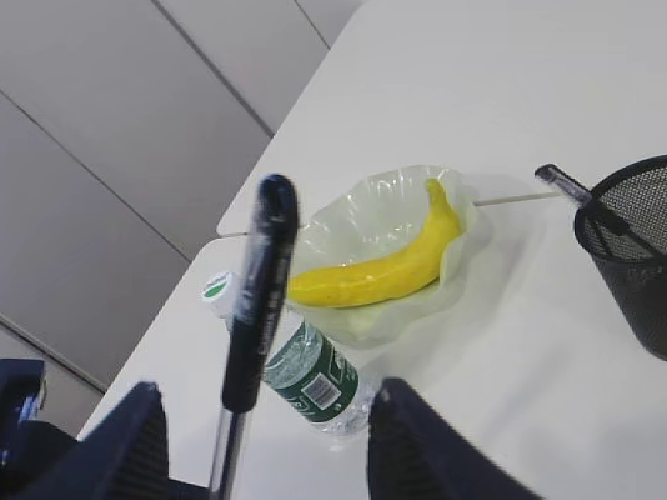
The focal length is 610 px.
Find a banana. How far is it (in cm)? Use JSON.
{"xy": [399, 274], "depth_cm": 56.1}
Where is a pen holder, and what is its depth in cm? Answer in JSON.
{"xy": [635, 191], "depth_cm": 38.0}
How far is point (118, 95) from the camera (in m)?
1.447
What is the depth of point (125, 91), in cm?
145.8
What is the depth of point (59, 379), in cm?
137.0
